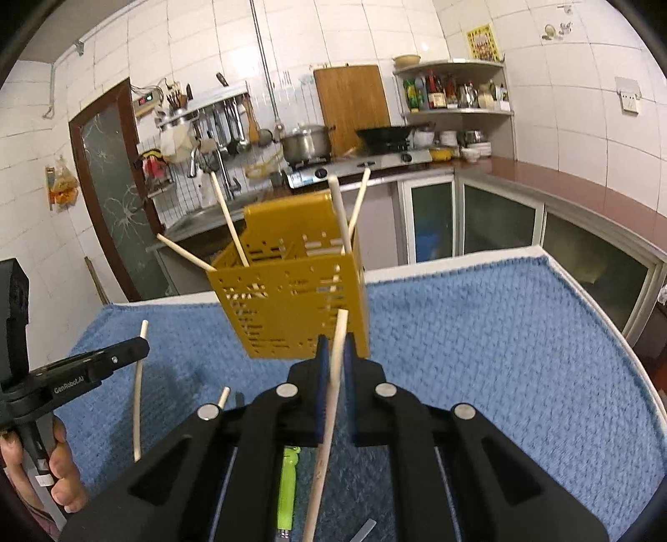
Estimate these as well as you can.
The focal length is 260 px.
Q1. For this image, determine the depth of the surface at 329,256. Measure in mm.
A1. 218 millimetres

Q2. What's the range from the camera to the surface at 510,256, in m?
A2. 0.377 metres

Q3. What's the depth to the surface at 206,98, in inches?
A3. 43.8 inches

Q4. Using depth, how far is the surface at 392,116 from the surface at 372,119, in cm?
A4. 16.4 centimetres

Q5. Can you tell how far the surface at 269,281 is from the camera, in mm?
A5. 236 millimetres

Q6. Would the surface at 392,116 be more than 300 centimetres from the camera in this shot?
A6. nope

